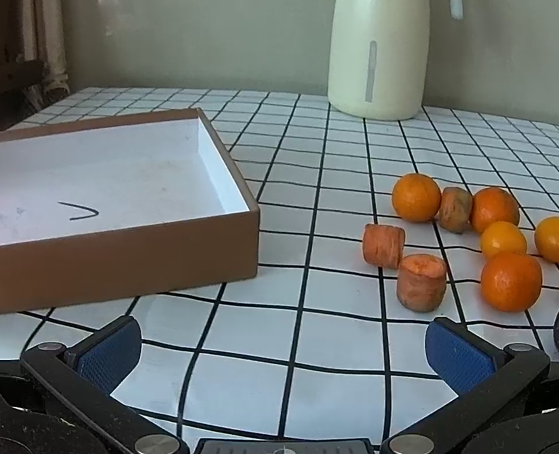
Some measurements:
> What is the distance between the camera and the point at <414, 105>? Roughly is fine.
~551 mm
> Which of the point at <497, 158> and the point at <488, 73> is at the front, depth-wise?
the point at <497, 158>
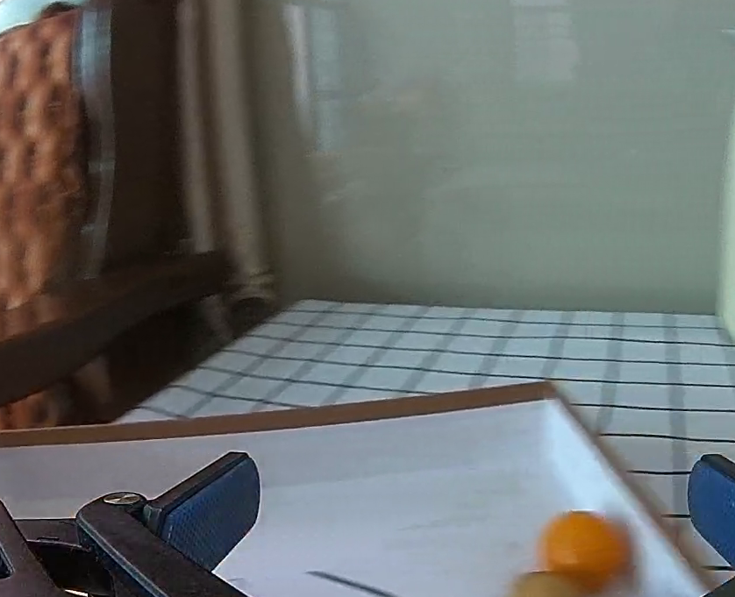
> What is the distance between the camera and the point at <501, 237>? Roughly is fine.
~637 mm
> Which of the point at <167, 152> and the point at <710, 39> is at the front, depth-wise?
the point at <710, 39>
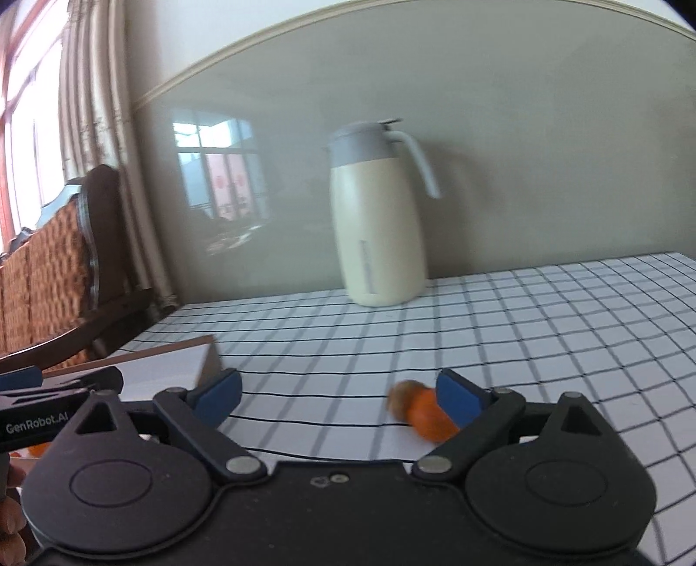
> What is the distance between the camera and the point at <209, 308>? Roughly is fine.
~657 mm
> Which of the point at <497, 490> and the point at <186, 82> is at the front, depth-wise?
the point at <497, 490>
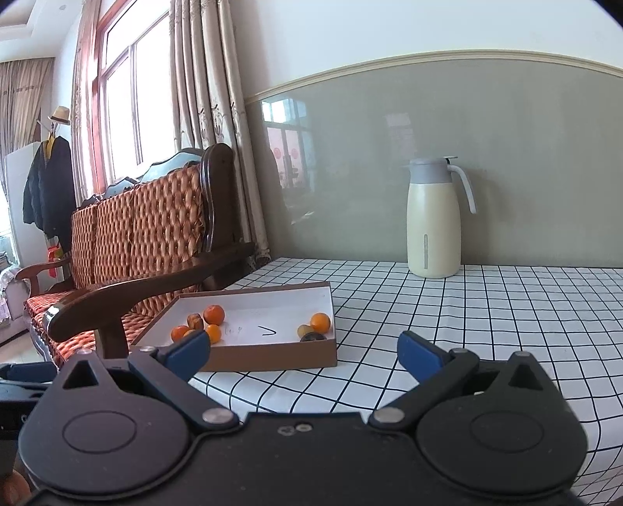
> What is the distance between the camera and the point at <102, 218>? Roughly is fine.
~1259 mm
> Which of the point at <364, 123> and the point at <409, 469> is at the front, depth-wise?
the point at <409, 469>
